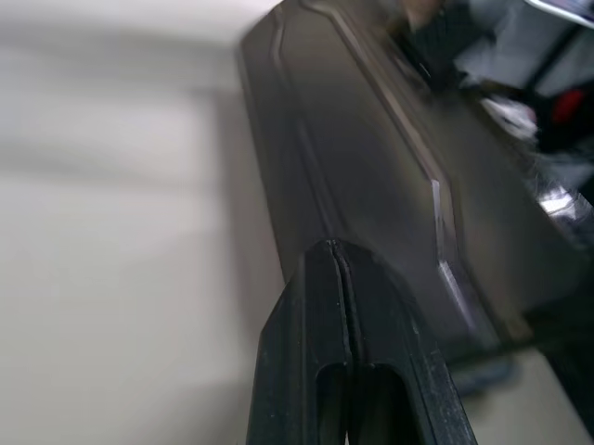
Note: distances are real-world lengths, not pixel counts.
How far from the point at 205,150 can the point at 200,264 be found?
2.51 inches

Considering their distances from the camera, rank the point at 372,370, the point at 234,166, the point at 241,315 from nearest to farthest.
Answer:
the point at 372,370 < the point at 241,315 < the point at 234,166

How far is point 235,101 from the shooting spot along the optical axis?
20.8 centimetres

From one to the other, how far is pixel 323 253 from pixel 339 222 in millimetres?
46

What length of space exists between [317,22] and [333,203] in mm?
113

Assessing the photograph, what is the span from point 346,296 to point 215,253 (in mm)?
85

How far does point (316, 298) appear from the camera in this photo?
0.07m

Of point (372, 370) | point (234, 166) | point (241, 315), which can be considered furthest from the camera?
point (234, 166)

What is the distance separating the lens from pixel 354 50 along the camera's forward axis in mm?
162

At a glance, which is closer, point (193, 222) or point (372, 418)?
point (372, 418)

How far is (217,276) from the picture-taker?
137mm

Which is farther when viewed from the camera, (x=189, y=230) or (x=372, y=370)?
(x=189, y=230)

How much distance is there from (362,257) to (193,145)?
12.6 cm

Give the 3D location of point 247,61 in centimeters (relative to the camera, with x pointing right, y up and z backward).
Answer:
(-3.0, 10.0, -22.3)

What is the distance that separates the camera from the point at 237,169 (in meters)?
0.17

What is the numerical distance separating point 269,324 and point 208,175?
0.11 metres

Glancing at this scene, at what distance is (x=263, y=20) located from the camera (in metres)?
0.23

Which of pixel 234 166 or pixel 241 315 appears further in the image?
pixel 234 166

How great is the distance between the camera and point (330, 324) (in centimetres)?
6.3

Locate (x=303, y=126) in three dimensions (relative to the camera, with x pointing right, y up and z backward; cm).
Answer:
(0.3, 4.1, -15.5)

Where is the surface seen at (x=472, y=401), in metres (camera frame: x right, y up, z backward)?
(0.062, -0.063, -0.128)

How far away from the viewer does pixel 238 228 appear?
15.1 cm

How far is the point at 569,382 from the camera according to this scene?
15.0 cm
